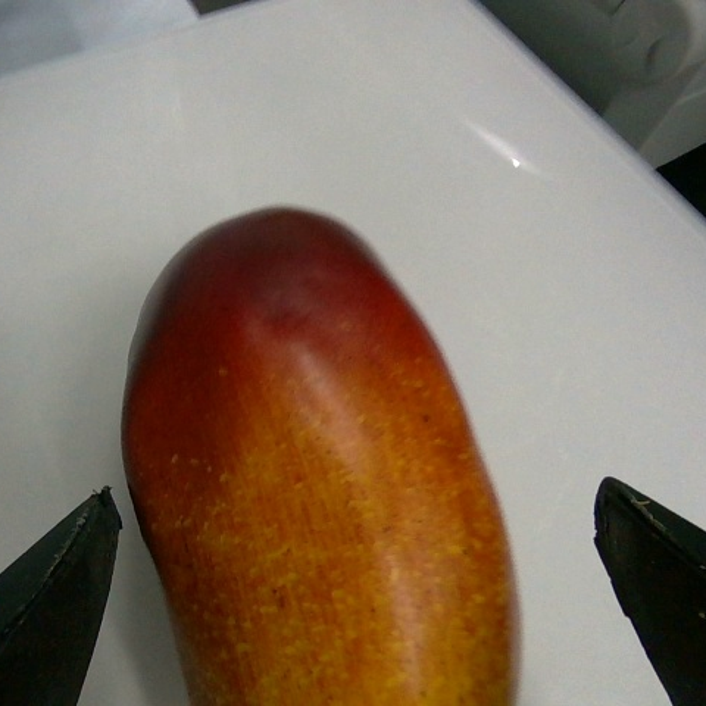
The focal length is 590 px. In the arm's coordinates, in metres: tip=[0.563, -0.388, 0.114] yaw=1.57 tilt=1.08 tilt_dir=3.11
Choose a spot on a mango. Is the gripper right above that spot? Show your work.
Mango: pixel (318, 487)
Where the gripper would land: (351, 499)
Error right in the picture ≈ -0.007 m
Error up in the picture ≈ -0.006 m (measured in the arm's xy plane; from this camera angle, the point appears above the landing spot)
Picture right, in the arm's axes = (cos(yaw), sin(yaw)) = (cos(1.57), sin(1.57)) = (0.001, 1.000)
Picture up, in the arm's axes = (-sin(yaw), cos(yaw)) = (-1.000, 0.001)
Move = error right × picture right + error up × picture up = -0.007 × (0.001, 1.000) + (-0.006) × (-1.000, 0.001) = (0.006, -0.007) m
Target = tip + move = (0.563, -0.388) + (0.006, -0.007) = (0.569, -0.395) m
Length of the move = √(0.006² + (-0.007)²) = 0.009 m
Lined up (within 0.02 m)? 0.009 < 0.02, so yes
